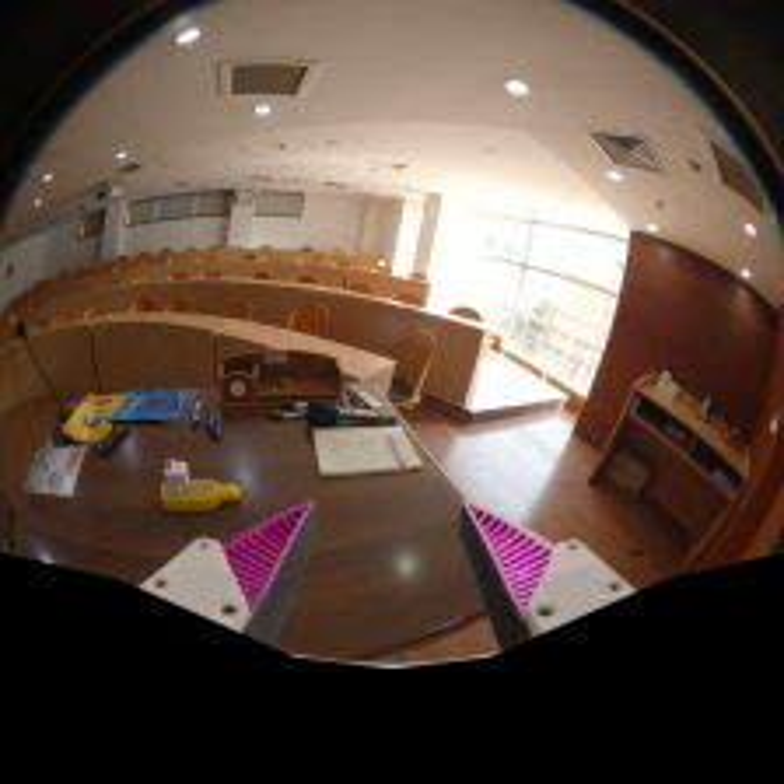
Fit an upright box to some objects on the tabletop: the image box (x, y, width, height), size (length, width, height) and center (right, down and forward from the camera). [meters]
- yellow bottle: [161, 480, 81, 31], [0.178, 0.050, 0.036], [-0.389, 0.217, 0.509] m

